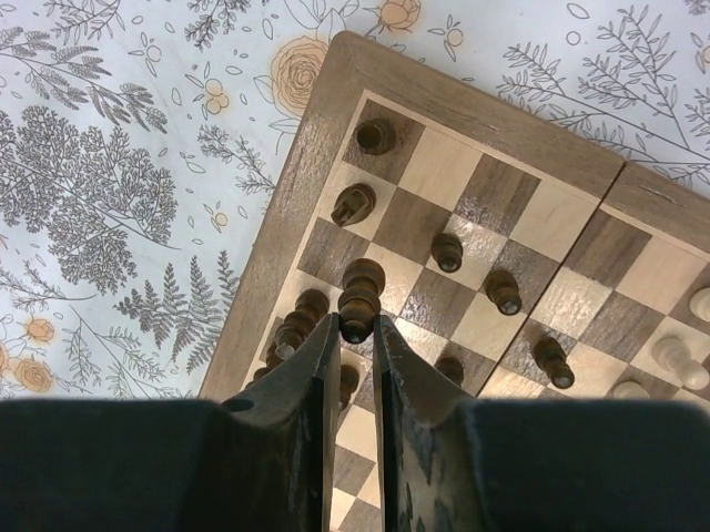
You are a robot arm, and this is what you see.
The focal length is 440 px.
Query: Tell me the distance from the camera to point 161,278. Answer in m. Leave out the unit.
Result: 0.272
Query: How far does point 474,183 lie from the point of view of this shot? Answer in m. Leave out the unit.
Result: 0.205
Query: Distance of point 21,423 from the lens? Answer in m. Leave out the unit.
Result: 0.033
Query: Range to point 652,211? Answer in m. Leave out the unit.
Result: 0.198
Query: If you measured straight from point 161,278 to point 652,211 with a ruler, what would you get? Answer in m. Leave out the unit.
Result: 0.272
Query: how far is point 340,214 from point 176,101 in real life
Answer in m. Leave out the unit.
Result: 0.130
